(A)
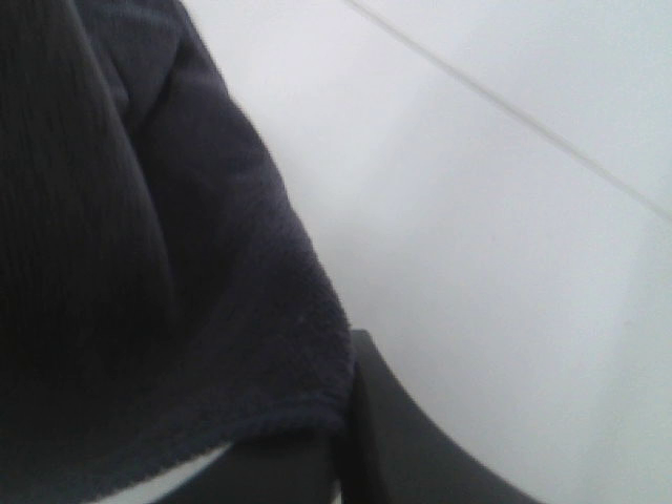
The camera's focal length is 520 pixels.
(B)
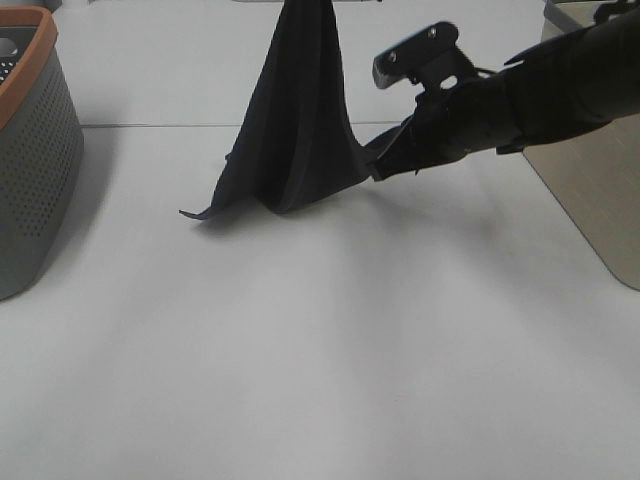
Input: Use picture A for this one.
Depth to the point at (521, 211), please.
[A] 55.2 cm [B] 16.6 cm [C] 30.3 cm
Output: [C] 30.3 cm
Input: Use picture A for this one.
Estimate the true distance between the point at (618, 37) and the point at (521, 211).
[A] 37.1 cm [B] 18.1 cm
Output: [B] 18.1 cm
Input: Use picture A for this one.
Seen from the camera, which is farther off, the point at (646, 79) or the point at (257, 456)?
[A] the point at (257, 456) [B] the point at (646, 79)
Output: [B] the point at (646, 79)
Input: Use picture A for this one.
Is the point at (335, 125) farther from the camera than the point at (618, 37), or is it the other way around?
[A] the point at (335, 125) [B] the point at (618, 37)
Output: [B] the point at (618, 37)
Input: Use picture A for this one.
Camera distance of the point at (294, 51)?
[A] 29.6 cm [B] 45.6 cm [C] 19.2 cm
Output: [A] 29.6 cm
